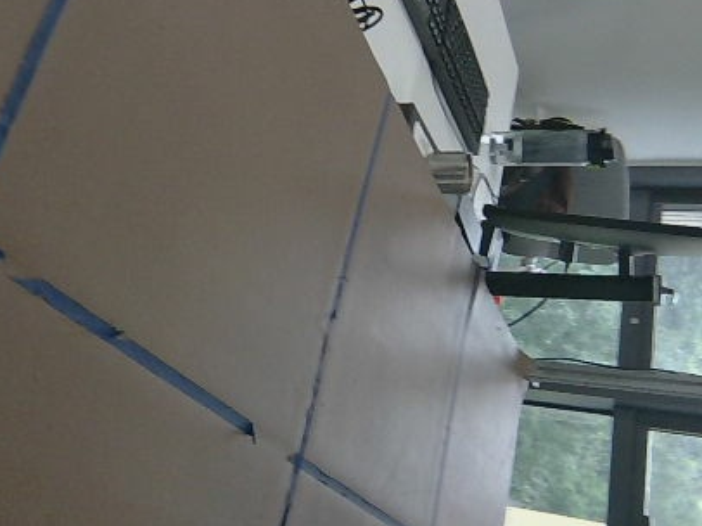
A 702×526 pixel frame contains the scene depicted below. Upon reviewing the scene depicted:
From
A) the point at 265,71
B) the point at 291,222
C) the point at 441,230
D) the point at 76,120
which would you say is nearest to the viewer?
the point at 76,120

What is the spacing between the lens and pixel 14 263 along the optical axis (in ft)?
1.32

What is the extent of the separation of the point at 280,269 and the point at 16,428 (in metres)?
0.28

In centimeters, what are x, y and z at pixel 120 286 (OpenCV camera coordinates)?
(-13.9, 1.4, 47.8)

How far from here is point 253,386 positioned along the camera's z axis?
2.051ft

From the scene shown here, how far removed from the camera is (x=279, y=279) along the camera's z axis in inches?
25.78

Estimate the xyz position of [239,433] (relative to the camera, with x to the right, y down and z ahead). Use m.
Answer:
(-0.085, 0.130, 0.610)

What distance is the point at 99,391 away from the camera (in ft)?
1.53

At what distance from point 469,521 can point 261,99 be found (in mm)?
810

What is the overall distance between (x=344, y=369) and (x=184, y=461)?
0.863ft

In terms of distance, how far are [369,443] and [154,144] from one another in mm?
455

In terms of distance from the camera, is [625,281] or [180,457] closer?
[180,457]

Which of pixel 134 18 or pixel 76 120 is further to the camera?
pixel 134 18

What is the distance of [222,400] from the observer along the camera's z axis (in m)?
0.59

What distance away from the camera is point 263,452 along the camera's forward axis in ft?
2.12

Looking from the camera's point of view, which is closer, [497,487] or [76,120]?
[76,120]

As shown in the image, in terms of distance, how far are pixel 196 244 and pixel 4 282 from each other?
0.17 m

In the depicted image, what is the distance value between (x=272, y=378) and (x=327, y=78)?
10.69 inches

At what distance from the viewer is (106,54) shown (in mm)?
458

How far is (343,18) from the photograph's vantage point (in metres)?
0.75

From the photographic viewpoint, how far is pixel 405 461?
94.6 centimetres

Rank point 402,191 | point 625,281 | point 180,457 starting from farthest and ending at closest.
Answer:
point 625,281, point 402,191, point 180,457

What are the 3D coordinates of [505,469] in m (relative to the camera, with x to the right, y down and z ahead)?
(0.268, 0.359, 1.412)
